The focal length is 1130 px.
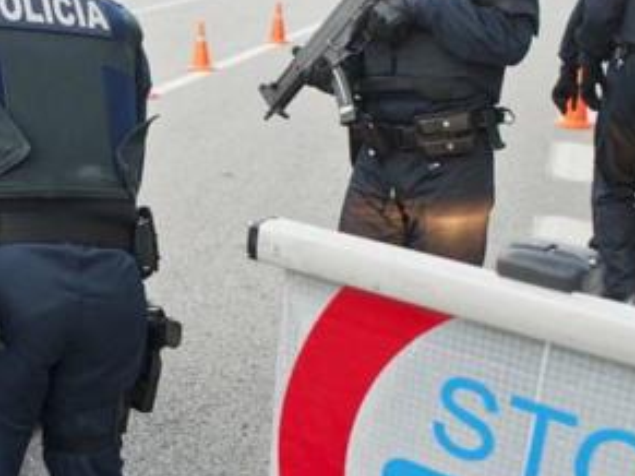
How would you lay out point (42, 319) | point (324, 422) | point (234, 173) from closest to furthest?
point (324, 422), point (42, 319), point (234, 173)

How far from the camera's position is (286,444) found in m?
1.60

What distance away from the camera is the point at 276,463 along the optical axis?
163 centimetres

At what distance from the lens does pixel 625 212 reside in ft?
14.7

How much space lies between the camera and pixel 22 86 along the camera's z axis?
6.89 ft

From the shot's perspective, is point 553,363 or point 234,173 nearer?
point 553,363

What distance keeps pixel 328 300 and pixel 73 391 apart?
952 mm

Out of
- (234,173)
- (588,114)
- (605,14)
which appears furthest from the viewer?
(588,114)

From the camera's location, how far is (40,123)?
211cm

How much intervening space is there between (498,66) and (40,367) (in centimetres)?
171

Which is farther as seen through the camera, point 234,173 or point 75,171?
point 234,173

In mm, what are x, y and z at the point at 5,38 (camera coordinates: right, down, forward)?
(-592, -380, 2093)

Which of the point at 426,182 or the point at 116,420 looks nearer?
the point at 116,420

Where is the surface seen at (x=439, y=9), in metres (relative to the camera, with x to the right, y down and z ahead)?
(0.33, -0.62, 3.09)

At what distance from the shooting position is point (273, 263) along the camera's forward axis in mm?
1470

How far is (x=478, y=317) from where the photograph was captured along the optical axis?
1320 mm

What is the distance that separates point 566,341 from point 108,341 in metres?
1.17

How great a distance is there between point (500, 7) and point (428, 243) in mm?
694

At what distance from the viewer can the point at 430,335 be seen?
1388 millimetres

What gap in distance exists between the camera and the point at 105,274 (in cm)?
217

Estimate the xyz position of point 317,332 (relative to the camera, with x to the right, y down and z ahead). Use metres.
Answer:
(0.00, 0.12, 1.49)

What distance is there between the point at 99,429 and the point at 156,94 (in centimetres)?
818

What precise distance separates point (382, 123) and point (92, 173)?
1.33 metres
